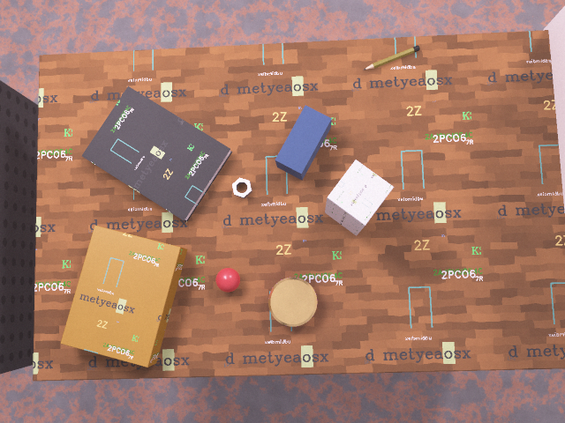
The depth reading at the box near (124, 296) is one thousand thirty-nine millimetres.
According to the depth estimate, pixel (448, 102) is one thousand one hundred eleven millimetres from the camera.
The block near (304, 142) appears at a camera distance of one thousand forty-nine millimetres.
